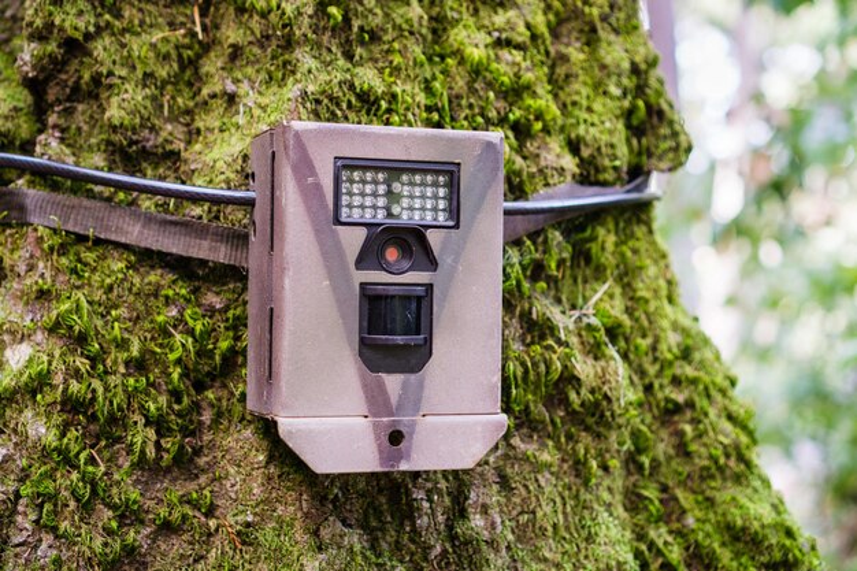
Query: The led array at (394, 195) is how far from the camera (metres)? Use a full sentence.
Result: The led array at (394, 195) sits 0.693 metres from the camera.
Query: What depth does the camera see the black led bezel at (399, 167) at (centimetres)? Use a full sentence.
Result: From the viewpoint of this photo, the black led bezel at (399, 167) is 69.2 centimetres away.
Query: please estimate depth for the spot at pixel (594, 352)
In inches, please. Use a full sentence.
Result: From where the picture was taken, the spot at pixel (594, 352) is about 33.0 inches away.
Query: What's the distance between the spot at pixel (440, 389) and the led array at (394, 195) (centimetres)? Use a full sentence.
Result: The segment joining the spot at pixel (440, 389) and the led array at (394, 195) has a length of 10.8 centimetres.
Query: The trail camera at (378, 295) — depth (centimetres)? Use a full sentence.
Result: The range from the camera to the trail camera at (378, 295) is 68.5 centimetres.
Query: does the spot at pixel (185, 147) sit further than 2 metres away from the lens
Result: no
